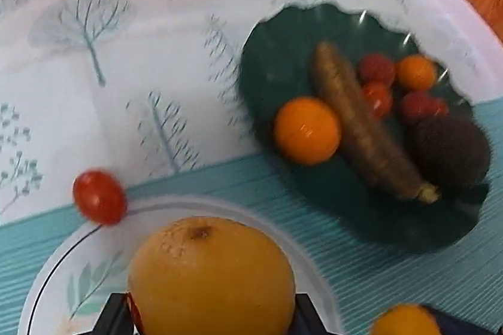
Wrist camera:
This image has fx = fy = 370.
Question: To put the red tomato located at (97, 192) where the big yellow-orange fruit located at (211, 284) is, should it go right or left in the photo? Return JSON.
Answer: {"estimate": "right"}

Question: Seen from the camera, does the big yellow-orange fruit located at (211, 284) have to move closer or farther to get over to the dark green leaf-shaped dish located at (277, 54)? Return JSON.
Answer: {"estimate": "farther"}

Question: From the red tomato located at (97, 192), in which camera directions and by how much does the dark green leaf-shaped dish located at (277, 54) lie? Left/right, up/down, forward/back please. Use centimeters. Positive means right and up and forward. Return JSON.
Answer: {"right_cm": 11.9, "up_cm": 11.4, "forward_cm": 7.0}

Question: On screen, must the dark green leaf-shaped dish located at (277, 54) move down or up to reach the big yellow-orange fruit located at (211, 284)? Return JSON.
Answer: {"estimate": "down"}

Question: Would a finger opening of 9 cm be wide enough for the red tomato located at (97, 192)? Return JSON.
Answer: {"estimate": true}

